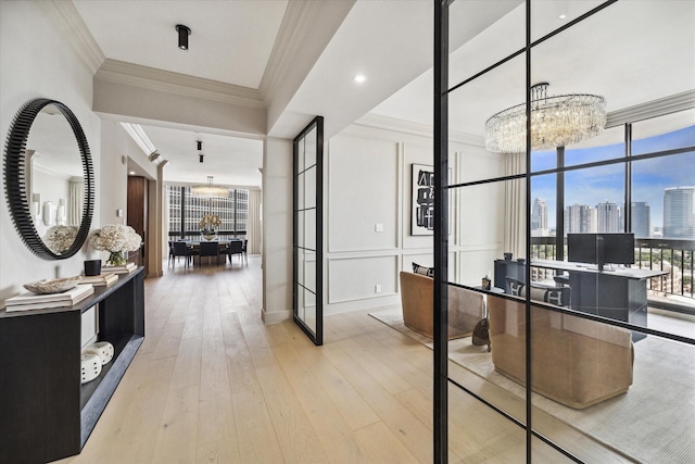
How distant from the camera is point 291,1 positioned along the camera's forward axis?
209cm

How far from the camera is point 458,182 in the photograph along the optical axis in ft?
4.33

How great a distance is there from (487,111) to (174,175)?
1003cm

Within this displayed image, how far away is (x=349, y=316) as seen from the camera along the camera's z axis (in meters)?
4.06

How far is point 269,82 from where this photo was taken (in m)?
3.14

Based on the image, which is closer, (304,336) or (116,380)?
(116,380)

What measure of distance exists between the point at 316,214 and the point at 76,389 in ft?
6.97

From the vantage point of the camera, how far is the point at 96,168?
9.77 ft

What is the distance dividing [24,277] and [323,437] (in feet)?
7.03

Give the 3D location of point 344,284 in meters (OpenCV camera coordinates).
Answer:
(-0.04, 0.75, 4.27)

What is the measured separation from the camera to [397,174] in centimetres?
460

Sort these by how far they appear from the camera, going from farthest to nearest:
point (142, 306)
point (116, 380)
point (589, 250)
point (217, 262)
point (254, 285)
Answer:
point (217, 262) → point (254, 285) → point (142, 306) → point (116, 380) → point (589, 250)

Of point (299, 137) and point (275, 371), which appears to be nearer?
point (275, 371)

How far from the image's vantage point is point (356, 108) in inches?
111

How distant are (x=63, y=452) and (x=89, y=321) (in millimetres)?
1552

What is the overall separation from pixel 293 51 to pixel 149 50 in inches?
55.9

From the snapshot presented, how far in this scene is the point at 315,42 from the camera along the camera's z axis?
77.9 inches

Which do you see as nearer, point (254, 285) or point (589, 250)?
point (589, 250)

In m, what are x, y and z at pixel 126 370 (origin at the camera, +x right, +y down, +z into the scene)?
(-1.87, 1.17, 2.52)

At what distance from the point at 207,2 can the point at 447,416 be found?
2.98 metres

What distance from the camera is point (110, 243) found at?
2.79 metres

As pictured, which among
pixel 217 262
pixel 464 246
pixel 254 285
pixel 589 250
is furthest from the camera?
pixel 217 262

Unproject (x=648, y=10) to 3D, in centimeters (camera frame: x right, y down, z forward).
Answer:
(74, -55, 73)
